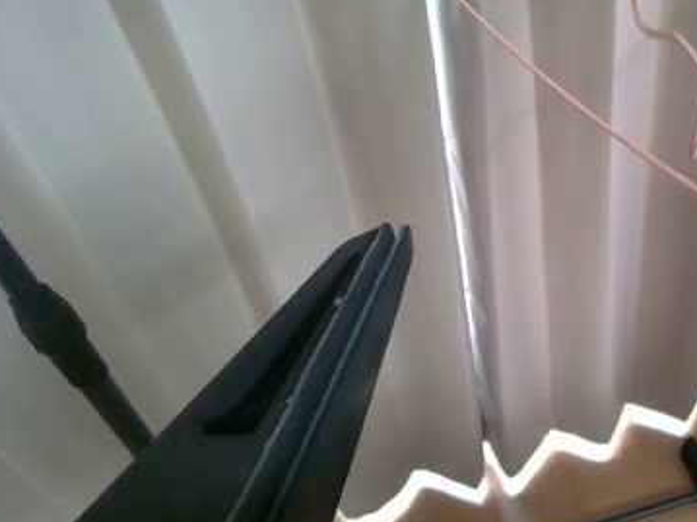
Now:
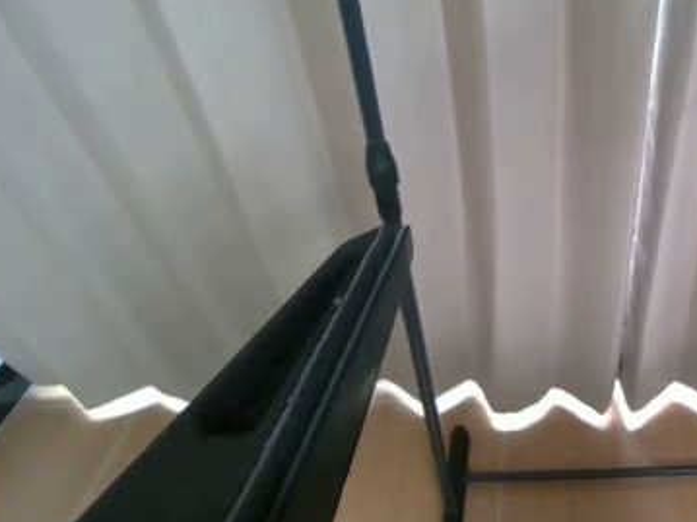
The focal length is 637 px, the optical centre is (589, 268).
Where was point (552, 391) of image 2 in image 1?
[414, 473]
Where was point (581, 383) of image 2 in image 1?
[445, 456]
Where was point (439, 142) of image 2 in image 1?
[186, 234]
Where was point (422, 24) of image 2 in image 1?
[111, 90]
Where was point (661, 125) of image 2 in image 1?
[467, 169]
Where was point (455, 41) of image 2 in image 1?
[167, 107]
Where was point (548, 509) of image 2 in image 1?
out of view
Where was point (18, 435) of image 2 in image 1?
out of view
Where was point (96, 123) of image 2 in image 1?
out of view
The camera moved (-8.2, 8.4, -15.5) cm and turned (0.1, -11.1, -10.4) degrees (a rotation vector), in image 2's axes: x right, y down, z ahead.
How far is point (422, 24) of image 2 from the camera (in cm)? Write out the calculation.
Same point in image 1: (111, 90)
Lens distortion: small
With the camera's turn undone = (111, 90) rotated by (-0.1, 11.1, 10.4) degrees = (315, 46)
Disparity in x = 315 - 422 = -107 px
Pixels from centre = 315 - 589 = -274 px
Depth = (focal length * move right - pixels from centre * move ahead) / disparity = (637 * (-8.2) - (-274) * (-15.5)) / (-107) = (-5223.4 - 4247) / (-107) = -9470.4 / (-107) = 88.5 cm
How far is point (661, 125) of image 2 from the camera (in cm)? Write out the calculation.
Same point in image 1: (467, 169)
Lens distortion: small
With the camera's turn undone = (467, 169) rotated by (-0.1, 11.1, 10.4) degrees = (611, 163)
Disparity in x = 611 - 661 = -50 px
Pixels from centre = 611 - 589 = 22 px
Depth = (focal length * move right - pixels from centre * move ahead) / disparity = (637 * (-8.2) - 22 * (-15.5)) / (-50) = (-5223.4 - (-341)) / (-50) = -4882.4 / (-50) = 97.6 cm
